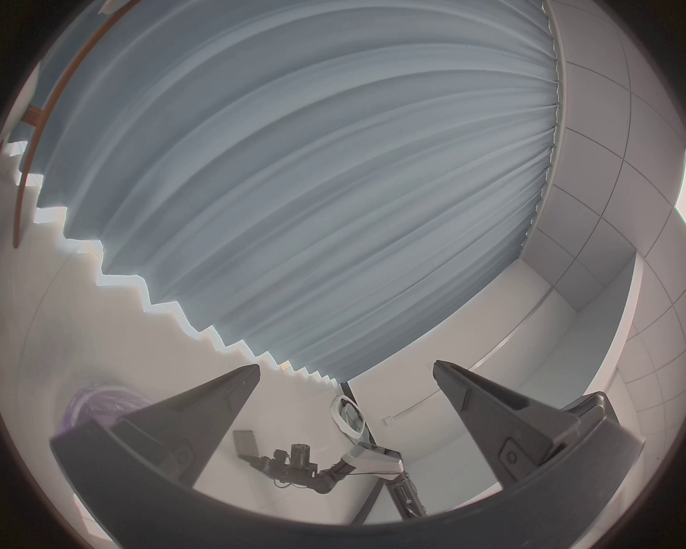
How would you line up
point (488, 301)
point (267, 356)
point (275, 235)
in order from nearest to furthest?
point (275, 235) < point (267, 356) < point (488, 301)

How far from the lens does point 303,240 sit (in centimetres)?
62.7

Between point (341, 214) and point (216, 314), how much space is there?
632 millimetres

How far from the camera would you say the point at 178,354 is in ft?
1.815

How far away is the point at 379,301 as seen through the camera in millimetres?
1039

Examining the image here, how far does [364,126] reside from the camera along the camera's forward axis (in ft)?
1.522

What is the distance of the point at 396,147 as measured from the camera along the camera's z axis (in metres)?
0.492

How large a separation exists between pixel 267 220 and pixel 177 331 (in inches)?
24.99

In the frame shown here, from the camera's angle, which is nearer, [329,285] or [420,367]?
[329,285]

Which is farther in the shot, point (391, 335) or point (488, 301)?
point (488, 301)

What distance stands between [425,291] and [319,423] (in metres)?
1.196

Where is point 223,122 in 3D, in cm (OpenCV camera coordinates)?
(-28.0, -35.8, 31.1)

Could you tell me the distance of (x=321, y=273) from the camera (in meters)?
0.759

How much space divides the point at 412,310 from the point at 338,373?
2.981 ft

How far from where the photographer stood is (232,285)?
24.79 inches

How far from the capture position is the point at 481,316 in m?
1.682

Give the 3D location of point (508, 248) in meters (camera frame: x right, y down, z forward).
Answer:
(1.653, -0.265, 1.453)

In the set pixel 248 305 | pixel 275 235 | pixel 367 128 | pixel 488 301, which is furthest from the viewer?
pixel 488 301

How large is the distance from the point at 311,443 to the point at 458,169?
165.2 cm

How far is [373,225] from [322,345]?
79.6 cm

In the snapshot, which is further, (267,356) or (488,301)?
(488,301)

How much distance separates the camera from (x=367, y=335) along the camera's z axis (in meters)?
1.268

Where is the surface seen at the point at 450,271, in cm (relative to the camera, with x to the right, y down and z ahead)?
(74.6, -2.3, 116.9)
